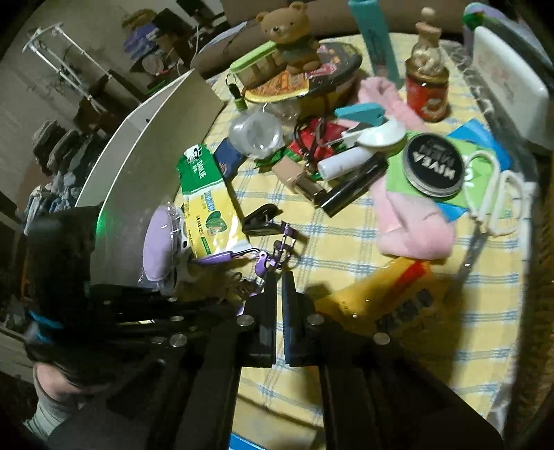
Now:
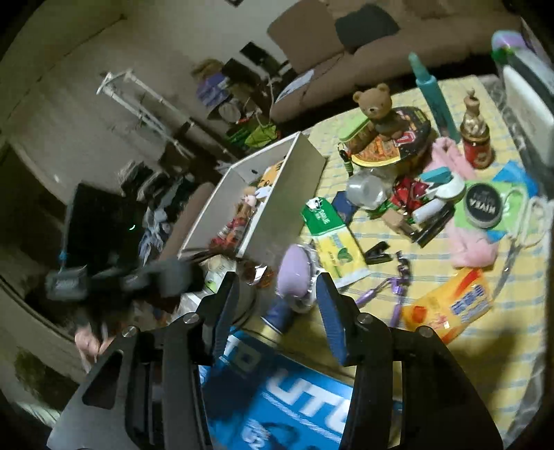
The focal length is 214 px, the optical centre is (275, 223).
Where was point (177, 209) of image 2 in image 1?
[85, 170]
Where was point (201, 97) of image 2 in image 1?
[127, 49]
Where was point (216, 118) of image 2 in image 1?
[139, 71]
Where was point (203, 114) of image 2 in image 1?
[126, 67]
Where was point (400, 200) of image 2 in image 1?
[303, 146]
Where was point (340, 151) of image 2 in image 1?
[230, 85]
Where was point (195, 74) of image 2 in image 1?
[126, 25]
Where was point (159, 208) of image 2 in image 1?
[68, 171]
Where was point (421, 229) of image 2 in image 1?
[330, 189]
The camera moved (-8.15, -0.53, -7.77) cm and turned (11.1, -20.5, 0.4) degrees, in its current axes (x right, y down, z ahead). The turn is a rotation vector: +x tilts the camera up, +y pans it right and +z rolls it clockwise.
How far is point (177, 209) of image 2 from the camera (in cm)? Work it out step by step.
Match in image 1: (85, 170)
Lens distortion: too large to triangulate
Depth ~ 124.0 cm
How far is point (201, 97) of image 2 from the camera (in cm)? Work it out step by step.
Match in image 1: (127, 49)
Lens distortion: too large to triangulate
Depth ~ 184.7 cm
